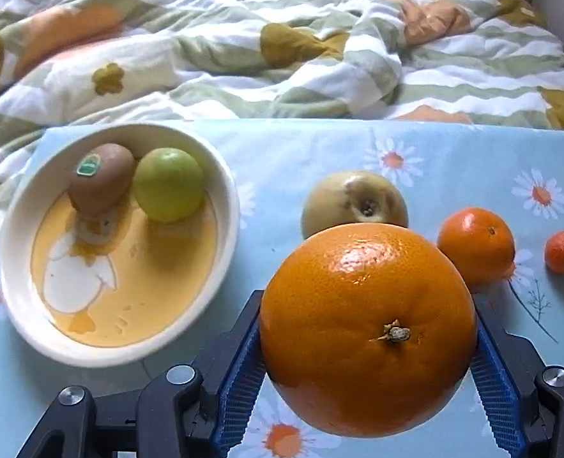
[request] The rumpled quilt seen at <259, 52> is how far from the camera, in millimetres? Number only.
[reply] 672
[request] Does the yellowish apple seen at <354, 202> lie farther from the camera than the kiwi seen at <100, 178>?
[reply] No
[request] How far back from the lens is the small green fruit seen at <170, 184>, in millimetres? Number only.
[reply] 263
